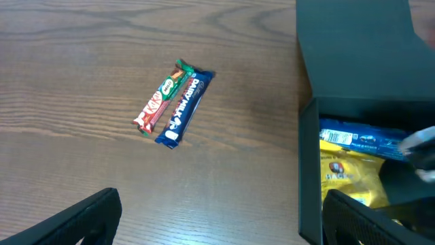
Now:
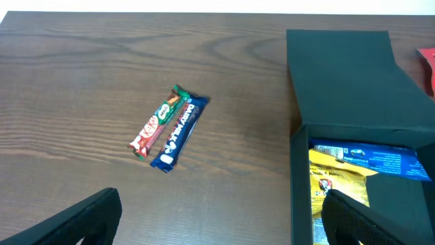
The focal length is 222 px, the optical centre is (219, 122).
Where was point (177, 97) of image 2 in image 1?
[180, 72]
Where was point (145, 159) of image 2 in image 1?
[150, 136]
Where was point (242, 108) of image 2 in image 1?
[248, 83]
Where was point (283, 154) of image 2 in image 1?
[291, 129]
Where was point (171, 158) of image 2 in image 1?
[176, 135]
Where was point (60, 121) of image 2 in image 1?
[63, 98]
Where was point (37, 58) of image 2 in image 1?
[35, 34]
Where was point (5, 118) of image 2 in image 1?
[7, 96]
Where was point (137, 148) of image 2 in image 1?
[141, 125]
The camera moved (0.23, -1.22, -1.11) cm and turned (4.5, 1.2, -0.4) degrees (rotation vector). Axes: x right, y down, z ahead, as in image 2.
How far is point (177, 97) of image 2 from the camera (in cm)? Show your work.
Same point in image 1: (180, 72)
Lens distortion: small
Corrected for the turn = (180, 72) rotated by (-4.5, -1.2, 0.4) degrees = (176, 90)
Disparity in y = 90 - 97 = -7 px, too small to triangulate
Depth by eye ~ 40.0 cm
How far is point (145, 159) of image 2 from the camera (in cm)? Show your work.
Same point in image 1: (150, 136)
Lens distortion: small
Corrected for the turn = (150, 136) rotated by (-4.5, -1.2, 0.4) degrees = (144, 153)
Disparity in y = 153 - 159 = -6 px, too small to triangulate
Depth by eye ~ 38.2 cm
